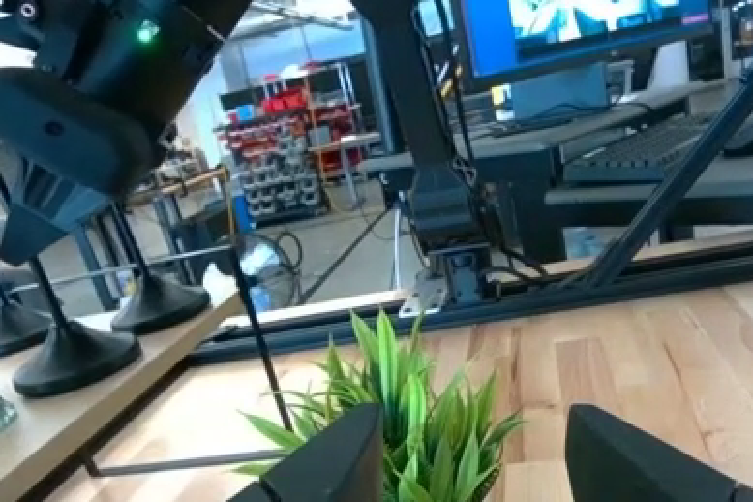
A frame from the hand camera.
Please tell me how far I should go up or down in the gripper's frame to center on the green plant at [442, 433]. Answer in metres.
down 0.08
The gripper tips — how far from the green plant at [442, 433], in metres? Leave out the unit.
0.15
